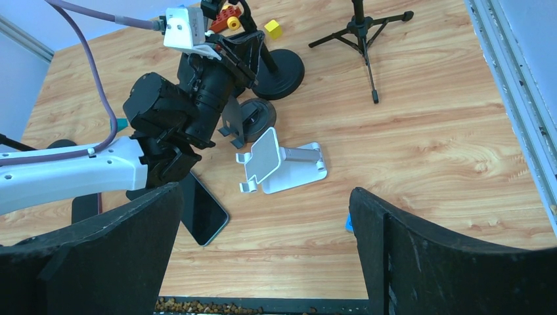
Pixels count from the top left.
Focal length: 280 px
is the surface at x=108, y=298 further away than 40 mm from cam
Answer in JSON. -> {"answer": true}
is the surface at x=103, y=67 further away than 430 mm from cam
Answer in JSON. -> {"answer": true}
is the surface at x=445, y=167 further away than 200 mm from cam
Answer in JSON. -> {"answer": true}
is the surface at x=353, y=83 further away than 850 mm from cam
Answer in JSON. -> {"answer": false}
